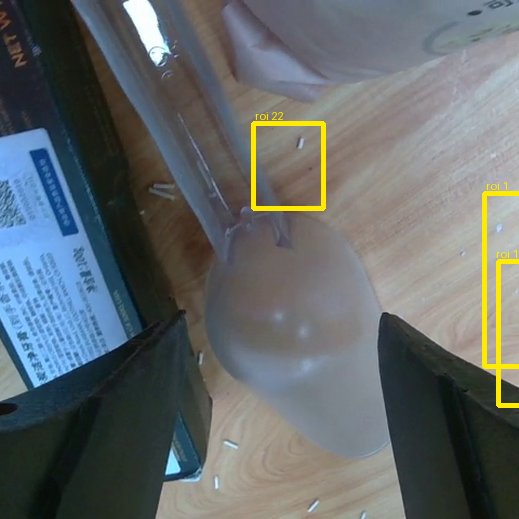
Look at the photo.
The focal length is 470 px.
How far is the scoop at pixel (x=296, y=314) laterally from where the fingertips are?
right by 0.5 centimeters
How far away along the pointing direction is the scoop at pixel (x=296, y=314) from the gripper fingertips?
0.6 centimeters
